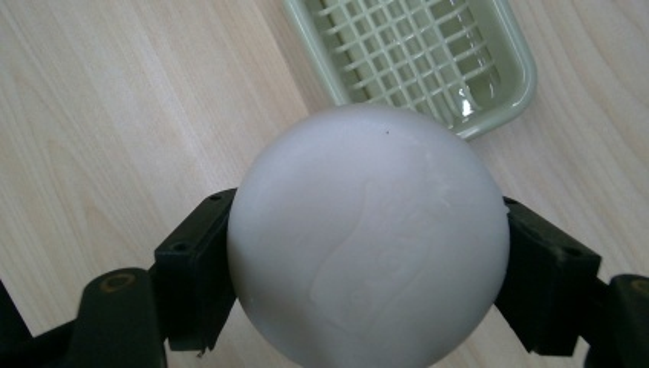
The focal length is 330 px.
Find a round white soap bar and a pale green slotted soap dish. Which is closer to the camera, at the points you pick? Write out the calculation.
Round white soap bar: at (368, 233), depth ≈ 6.6 cm
Pale green slotted soap dish: at (430, 57), depth ≈ 16.6 cm
Comparison: 6.6 < 16.6
Closer: round white soap bar
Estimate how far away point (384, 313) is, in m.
0.067
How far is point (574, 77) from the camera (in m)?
0.168
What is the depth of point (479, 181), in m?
0.071
